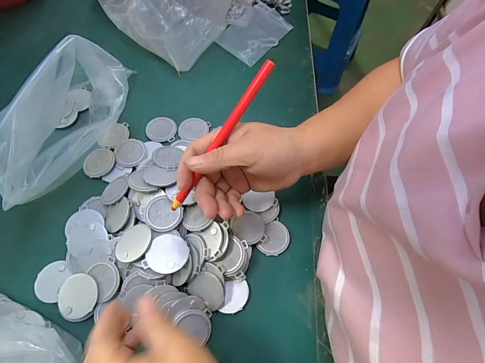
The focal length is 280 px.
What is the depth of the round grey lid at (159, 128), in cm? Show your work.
Edges: (145, 129), (176, 129)
Real size across the line of sight: about 4.3 cm
Apparent size = 176 - 145 = 31 px
Distance = focal length * real size / apparent size = 280 * 4.3 / 31 = 38.8 cm
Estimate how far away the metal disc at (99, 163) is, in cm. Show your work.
Edges: (83, 163), (115, 163)
Real size across the line of sight: about 4.0 cm
Apparent size = 115 - 83 = 32 px
Distance = focal length * real size / apparent size = 280 * 4.0 / 32 = 35.0 cm
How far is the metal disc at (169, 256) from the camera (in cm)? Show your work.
Edges: (145, 254), (189, 253)
Real size across the line of sight: about 4.3 cm
Apparent size = sqrt((189 - 145)^2 + (254 - 253)^2) = 44 px
Distance = focal length * real size / apparent size = 280 * 4.3 / 44 = 27.4 cm
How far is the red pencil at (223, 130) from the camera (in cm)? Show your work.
Edges: (272, 60), (173, 210)
Real size across the line of sight: about 16.2 cm
Apparent size = sqrt((272 - 173)^2 + (210 - 60)^2) = 180 px
Distance = focal length * real size / apparent size = 280 * 16.2 / 180 = 25.2 cm
